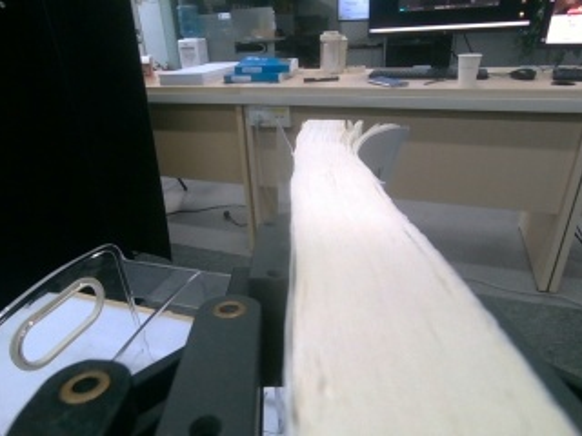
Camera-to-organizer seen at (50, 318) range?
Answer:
Approx. 0.30 m.
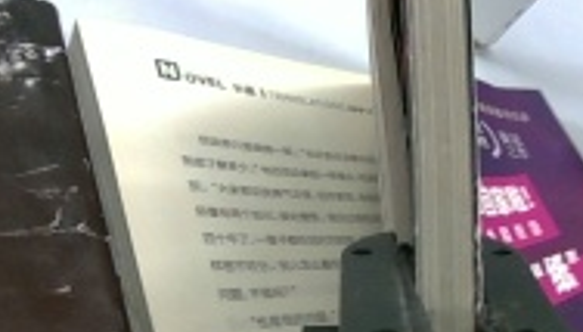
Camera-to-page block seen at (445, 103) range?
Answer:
Approx. 0.08 m.
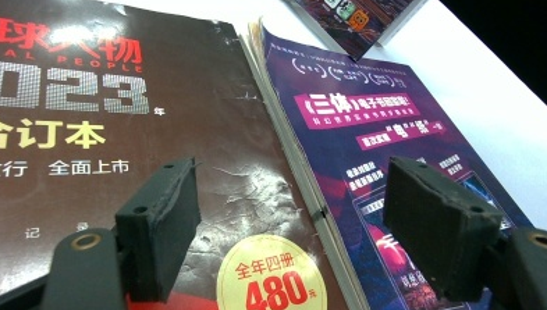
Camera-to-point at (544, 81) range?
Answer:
Approx. 0.70 m.
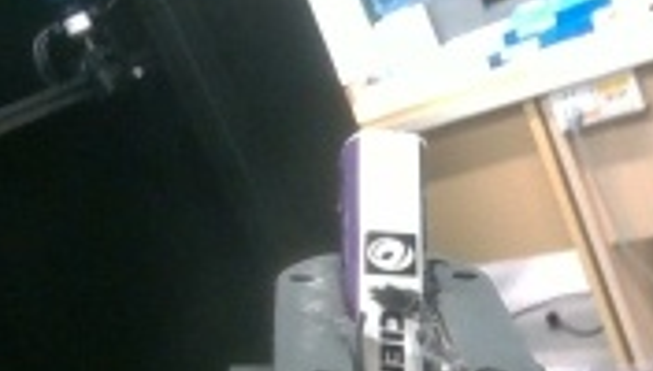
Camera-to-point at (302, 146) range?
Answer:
Approx. 1.54 m.
